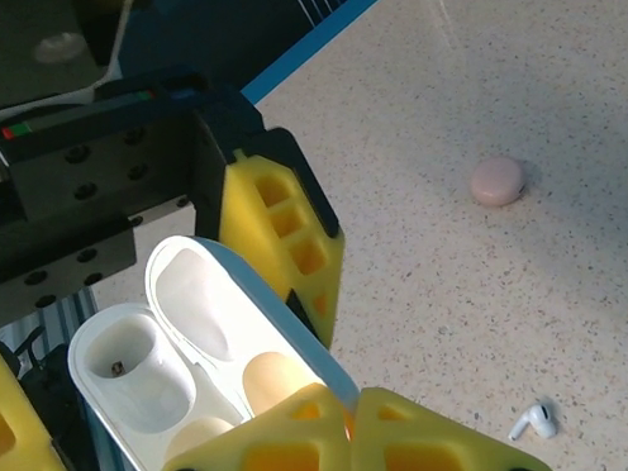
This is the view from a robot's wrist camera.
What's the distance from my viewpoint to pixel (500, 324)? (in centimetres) ~37.9 cm
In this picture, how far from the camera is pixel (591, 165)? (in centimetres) ~41.5 cm
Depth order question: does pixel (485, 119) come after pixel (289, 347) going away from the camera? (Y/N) Y
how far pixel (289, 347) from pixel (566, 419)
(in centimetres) ~30.7 cm
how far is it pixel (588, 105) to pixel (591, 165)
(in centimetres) ~7.3 cm
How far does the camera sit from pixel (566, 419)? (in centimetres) ~32.3 cm
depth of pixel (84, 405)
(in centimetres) ~54.3 cm
